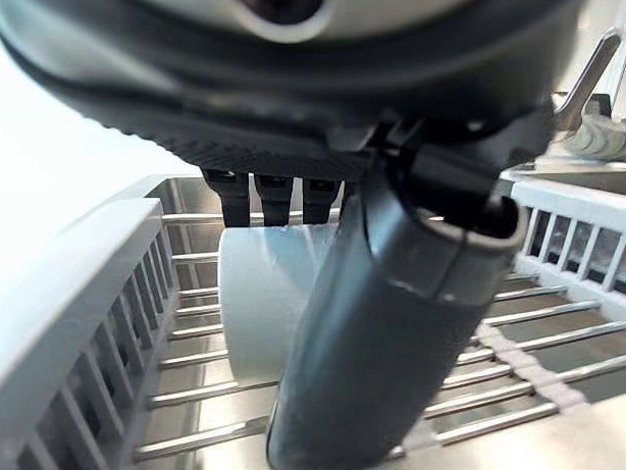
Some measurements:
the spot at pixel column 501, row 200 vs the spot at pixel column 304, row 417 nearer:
The spot at pixel column 501, row 200.
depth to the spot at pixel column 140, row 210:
198mm.
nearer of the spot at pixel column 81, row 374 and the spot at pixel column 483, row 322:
The spot at pixel column 81, row 374.
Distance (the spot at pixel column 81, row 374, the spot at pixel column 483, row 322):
230mm.
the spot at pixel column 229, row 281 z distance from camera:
110mm.
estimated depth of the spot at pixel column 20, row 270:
132mm.
